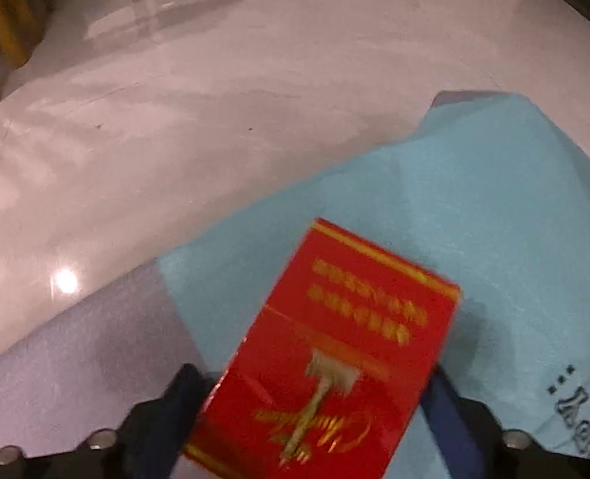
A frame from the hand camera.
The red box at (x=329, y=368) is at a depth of 9cm.
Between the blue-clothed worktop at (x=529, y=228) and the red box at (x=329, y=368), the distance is 10cm.
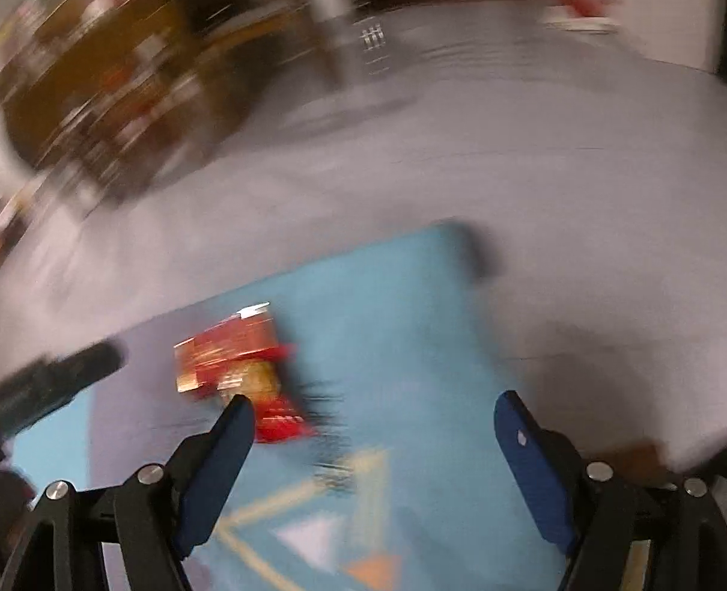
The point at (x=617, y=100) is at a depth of 95cm.
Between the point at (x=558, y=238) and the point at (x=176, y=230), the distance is 109cm.
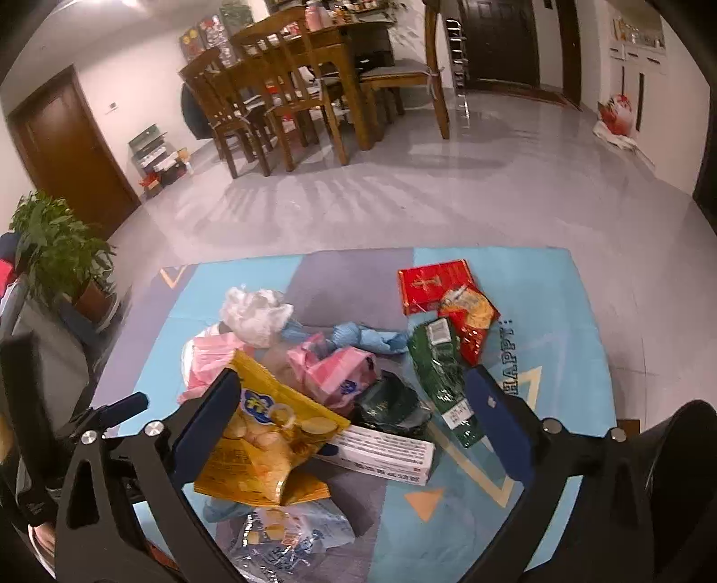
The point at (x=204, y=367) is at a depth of 27cm.
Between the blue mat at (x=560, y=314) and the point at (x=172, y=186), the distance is 324cm.
